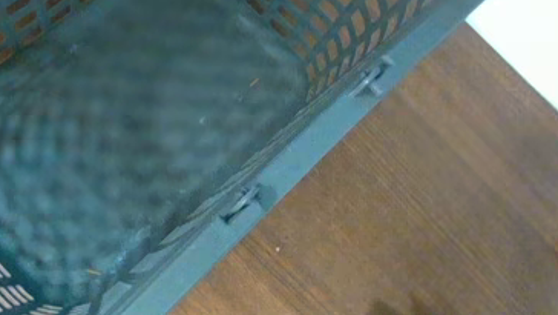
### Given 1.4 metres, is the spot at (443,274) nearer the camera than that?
yes

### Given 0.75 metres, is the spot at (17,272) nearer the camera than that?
yes

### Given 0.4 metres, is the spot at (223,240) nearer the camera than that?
yes

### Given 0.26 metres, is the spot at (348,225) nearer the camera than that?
no

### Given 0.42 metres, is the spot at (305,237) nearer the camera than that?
no

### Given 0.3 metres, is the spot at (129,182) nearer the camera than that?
no

